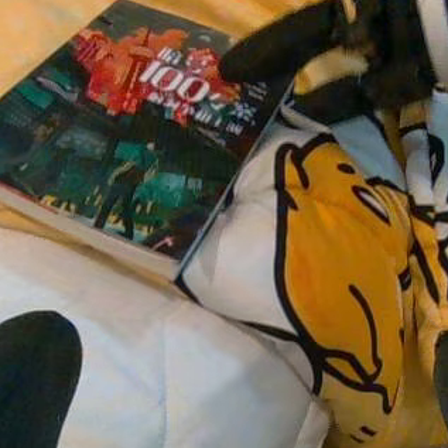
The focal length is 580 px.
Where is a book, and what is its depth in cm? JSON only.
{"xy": [119, 126], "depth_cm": 31.1}
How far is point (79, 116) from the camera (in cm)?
30.9
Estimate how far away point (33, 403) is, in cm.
7.9
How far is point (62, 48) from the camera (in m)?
0.336
